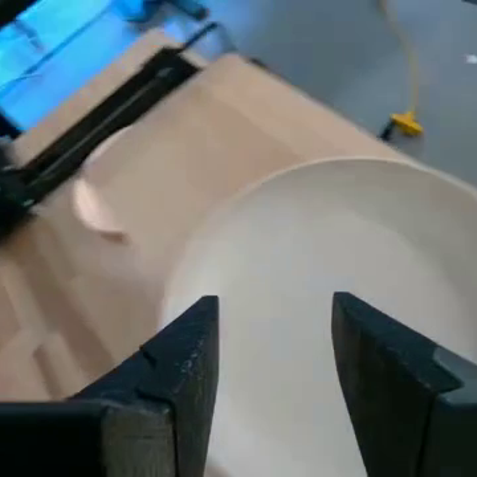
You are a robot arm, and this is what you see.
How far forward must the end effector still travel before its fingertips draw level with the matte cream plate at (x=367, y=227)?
16.3 cm.
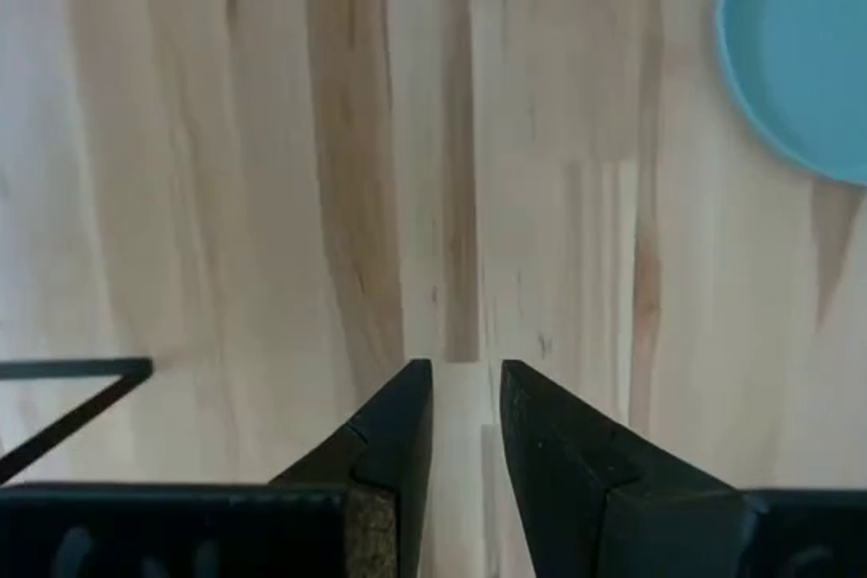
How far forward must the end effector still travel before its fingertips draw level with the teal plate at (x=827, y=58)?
19.7 cm.
